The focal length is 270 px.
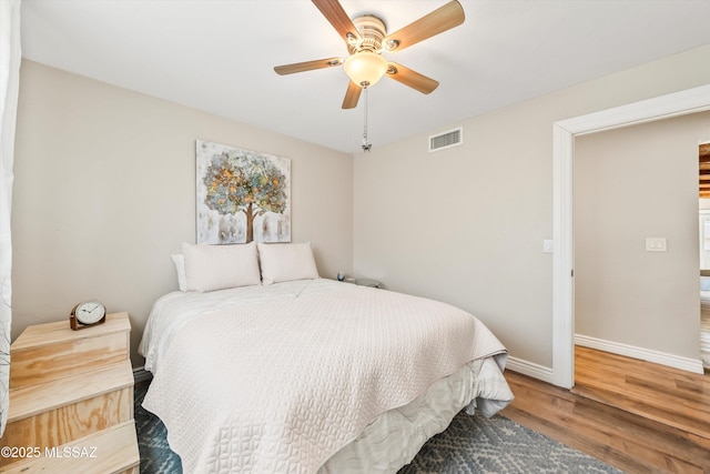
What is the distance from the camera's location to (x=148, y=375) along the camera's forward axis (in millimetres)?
2264

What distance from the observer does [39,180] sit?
72.4 inches

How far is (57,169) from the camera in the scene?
6.23ft

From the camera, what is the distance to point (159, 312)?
194cm

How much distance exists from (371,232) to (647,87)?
107 inches

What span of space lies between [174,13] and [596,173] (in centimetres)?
389

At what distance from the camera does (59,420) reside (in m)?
1.29

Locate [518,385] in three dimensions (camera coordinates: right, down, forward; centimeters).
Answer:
(134, 122, 221)

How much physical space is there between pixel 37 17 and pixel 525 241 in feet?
11.6

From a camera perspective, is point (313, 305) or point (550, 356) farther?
point (550, 356)

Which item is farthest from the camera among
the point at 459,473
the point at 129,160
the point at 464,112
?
the point at 464,112

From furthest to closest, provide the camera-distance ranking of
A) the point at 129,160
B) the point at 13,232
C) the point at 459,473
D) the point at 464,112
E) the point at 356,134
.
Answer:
the point at 356,134
the point at 464,112
the point at 129,160
the point at 13,232
the point at 459,473

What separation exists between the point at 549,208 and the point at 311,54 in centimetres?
215

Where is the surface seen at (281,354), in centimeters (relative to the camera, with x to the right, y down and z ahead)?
(-31, 49, 112)

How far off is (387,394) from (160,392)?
1081mm

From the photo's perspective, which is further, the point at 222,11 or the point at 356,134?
the point at 356,134

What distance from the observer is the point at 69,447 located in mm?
1266

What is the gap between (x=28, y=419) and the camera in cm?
122

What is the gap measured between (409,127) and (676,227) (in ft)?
8.74

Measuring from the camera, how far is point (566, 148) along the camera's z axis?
211 centimetres

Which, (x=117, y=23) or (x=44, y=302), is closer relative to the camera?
(x=117, y=23)

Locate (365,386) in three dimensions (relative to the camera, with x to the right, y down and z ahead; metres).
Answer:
(0.04, 0.62, 1.12)

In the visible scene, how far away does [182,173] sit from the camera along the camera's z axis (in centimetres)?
244
